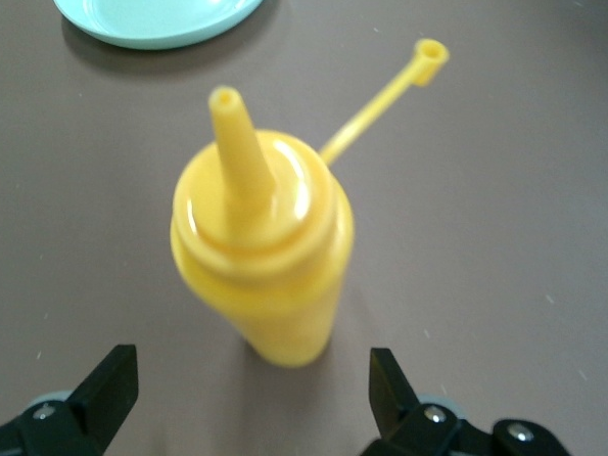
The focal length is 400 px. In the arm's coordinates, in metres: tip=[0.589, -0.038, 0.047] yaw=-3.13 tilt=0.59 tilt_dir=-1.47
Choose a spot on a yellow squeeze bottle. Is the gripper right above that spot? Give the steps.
Yellow squeeze bottle: at (262, 228)
Going straight down, the gripper lands at: (257, 356)
Error right in the picture ≈ 0.012 m
Error up in the picture ≈ 0.014 m
Picture right, in the arm's axes = (cos(yaw), sin(yaw)) = (cos(-3.13), sin(-3.13)) = (-1.000, -0.012)
Picture up, in the arm's axes = (-sin(yaw), cos(yaw)) = (0.012, -1.000)
Move = error right × picture right + error up × picture up = 0.012 × (-1.000, -0.012) + 0.014 × (0.012, -1.000) = (-0.012, -0.014) m
Target = tip + move = (0.589, -0.038) + (-0.012, -0.014) = (0.577, -0.052) m
Length of the move = √((-0.012)² + (-0.014)²) = 0.018 m
Lined up (within 0.02 m)? 0.018 < 0.02, so yes
